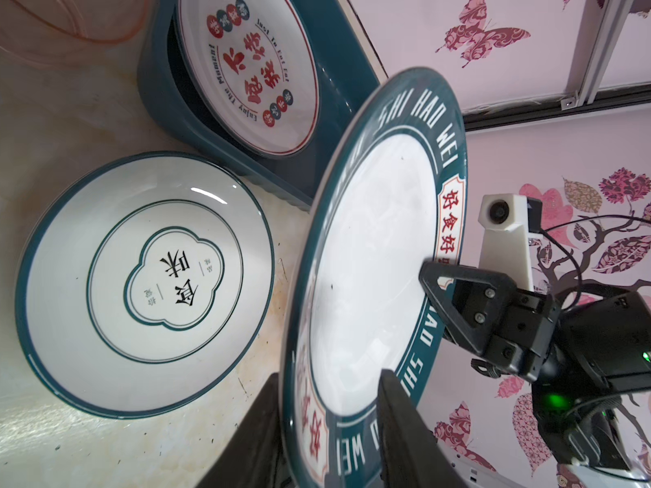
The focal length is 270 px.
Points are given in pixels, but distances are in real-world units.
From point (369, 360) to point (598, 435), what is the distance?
26.6cm

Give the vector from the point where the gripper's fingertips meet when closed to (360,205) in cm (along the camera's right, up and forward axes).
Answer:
(1.6, 6.4, 3.0)

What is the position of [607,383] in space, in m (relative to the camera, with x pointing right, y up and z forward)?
(0.248, -0.114, 0.240)

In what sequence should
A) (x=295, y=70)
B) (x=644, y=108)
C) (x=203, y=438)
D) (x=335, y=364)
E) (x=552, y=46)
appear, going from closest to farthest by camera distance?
(x=335, y=364) < (x=203, y=438) < (x=295, y=70) < (x=552, y=46) < (x=644, y=108)

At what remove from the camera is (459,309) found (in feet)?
0.783

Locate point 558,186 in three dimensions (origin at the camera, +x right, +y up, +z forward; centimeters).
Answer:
(61.8, 14.2, 70.7)

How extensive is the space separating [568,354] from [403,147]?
0.256 metres

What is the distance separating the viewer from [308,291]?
7.2cm

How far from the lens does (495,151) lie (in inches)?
31.32

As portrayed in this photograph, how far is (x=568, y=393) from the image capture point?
0.257 meters

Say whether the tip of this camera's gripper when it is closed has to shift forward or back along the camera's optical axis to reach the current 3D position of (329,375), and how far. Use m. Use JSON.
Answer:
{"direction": "forward", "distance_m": 0.034}

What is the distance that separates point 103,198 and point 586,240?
930 millimetres

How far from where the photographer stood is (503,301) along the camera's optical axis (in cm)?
22.2

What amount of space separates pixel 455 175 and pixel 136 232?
0.250 meters

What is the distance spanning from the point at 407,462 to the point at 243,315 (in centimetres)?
26.2

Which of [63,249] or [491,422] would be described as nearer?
[63,249]

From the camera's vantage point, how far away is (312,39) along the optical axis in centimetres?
37.1

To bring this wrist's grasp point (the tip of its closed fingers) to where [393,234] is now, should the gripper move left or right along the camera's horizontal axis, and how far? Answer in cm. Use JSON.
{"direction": "right", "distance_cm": 4.0}

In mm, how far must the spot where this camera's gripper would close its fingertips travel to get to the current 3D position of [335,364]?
40

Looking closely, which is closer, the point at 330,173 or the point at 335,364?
the point at 330,173

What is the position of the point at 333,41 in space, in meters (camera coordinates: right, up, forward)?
(0.011, 0.267, 0.374)

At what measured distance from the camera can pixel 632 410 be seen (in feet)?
1.982

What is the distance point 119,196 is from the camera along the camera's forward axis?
8.18 inches

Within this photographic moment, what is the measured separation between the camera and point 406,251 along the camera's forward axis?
0.602ft

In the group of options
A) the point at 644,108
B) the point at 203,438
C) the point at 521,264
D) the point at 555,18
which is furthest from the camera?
the point at 644,108

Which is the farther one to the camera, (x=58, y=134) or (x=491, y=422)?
(x=491, y=422)

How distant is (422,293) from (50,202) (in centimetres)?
27.4
